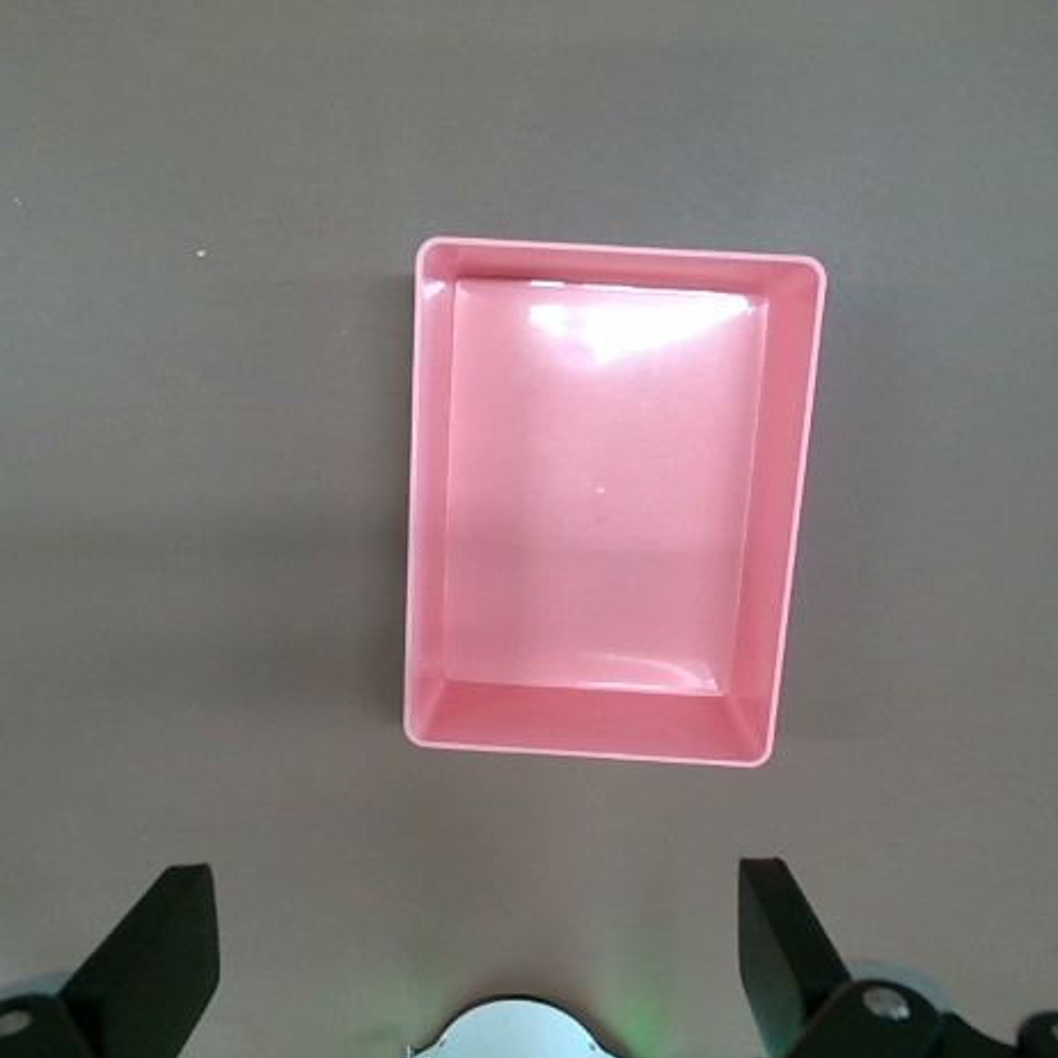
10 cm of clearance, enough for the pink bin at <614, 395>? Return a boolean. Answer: false
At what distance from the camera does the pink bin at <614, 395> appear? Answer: 24.7 in
